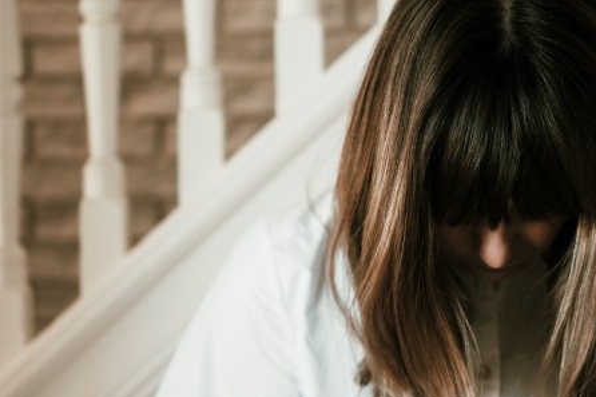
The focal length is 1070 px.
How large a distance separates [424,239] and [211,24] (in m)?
0.53

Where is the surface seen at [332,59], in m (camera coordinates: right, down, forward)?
(0.07, -0.30, 2.28)

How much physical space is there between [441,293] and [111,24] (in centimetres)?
59

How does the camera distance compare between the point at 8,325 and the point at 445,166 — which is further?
the point at 8,325

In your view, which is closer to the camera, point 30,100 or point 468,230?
point 468,230

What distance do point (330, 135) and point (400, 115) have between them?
42 cm

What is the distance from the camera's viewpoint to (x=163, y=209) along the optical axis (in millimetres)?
2375

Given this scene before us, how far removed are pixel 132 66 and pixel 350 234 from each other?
1381mm

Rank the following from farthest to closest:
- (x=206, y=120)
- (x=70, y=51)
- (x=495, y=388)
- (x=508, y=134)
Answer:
1. (x=70, y=51)
2. (x=206, y=120)
3. (x=495, y=388)
4. (x=508, y=134)

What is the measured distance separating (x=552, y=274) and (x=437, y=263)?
0.17m

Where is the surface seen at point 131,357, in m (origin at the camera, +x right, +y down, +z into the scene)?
(-0.22, 0.21, 1.41)

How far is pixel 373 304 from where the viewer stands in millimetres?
1039

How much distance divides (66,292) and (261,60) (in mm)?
681

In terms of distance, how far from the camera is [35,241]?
2.40 meters

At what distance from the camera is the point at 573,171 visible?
0.93 m

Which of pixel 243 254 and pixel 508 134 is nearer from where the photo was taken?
pixel 508 134

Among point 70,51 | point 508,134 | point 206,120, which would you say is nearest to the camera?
point 508,134

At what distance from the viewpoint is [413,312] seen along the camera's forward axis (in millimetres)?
1044

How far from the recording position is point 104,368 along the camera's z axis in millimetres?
1412

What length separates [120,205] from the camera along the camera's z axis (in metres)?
1.42

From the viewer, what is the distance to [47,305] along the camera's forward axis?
2406mm

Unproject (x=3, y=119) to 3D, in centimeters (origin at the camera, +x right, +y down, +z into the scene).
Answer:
(-39, -10, 139)

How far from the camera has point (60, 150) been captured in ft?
7.83
